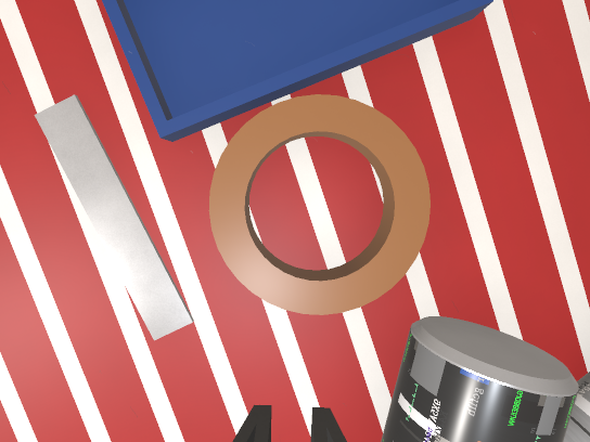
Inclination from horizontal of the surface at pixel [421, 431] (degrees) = 57
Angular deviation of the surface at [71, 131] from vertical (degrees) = 90
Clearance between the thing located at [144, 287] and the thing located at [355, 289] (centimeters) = 3.7
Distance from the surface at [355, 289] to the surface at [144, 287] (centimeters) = 11.8
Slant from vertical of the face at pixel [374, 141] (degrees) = 90
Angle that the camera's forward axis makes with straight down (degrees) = 6
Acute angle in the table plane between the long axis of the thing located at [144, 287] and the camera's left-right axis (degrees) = 64
